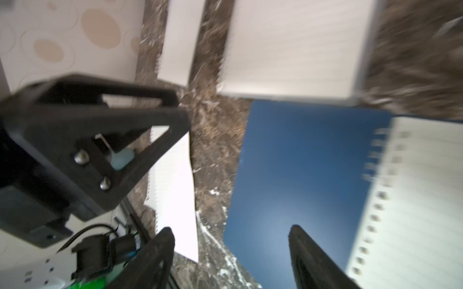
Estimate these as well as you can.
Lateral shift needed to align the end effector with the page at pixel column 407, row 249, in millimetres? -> Best guess: 138 millimetres right.
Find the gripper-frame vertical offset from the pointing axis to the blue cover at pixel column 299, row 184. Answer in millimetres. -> Go 32 millimetres down.
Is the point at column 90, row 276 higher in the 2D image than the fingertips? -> No.
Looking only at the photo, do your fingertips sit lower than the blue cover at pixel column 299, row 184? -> Yes.
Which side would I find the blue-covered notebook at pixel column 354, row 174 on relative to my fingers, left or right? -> Right, that's it.
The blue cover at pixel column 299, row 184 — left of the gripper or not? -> No.
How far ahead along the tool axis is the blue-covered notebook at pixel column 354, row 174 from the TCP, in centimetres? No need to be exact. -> 6 centimetres more.
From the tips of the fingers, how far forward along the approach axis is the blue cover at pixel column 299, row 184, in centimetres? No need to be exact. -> 8 centimetres more.
